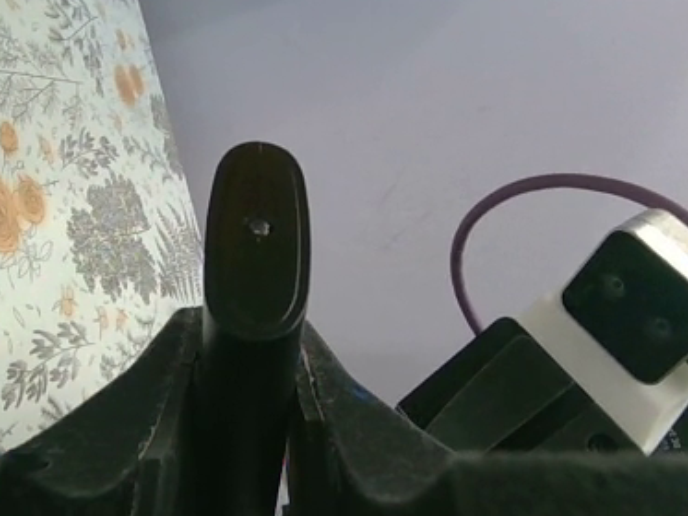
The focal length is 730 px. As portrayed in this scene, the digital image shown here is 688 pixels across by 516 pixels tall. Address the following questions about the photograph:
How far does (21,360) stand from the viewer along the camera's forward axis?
35.9 cm

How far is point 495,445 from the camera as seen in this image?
22.0cm

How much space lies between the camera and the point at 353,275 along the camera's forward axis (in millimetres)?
780

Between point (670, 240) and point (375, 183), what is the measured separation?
1.788 ft

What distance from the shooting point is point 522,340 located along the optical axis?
238 millimetres

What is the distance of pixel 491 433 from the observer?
0.726 ft

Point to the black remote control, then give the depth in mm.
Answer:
(257, 246), 95 mm

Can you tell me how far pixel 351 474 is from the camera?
69 millimetres

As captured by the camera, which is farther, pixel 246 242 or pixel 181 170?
pixel 181 170

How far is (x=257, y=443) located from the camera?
99 mm

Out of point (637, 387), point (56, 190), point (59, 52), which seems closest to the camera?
point (637, 387)

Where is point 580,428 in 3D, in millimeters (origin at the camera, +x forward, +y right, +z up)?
(223, 69, -50)

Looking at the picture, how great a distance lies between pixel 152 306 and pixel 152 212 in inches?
3.70

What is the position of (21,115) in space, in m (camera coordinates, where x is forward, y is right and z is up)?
(0.420, -0.197, 0.088)

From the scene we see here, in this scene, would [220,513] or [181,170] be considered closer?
[220,513]

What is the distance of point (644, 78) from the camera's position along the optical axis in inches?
29.07

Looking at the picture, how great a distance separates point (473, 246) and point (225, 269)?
69.2cm

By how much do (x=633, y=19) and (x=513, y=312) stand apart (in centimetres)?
31.0
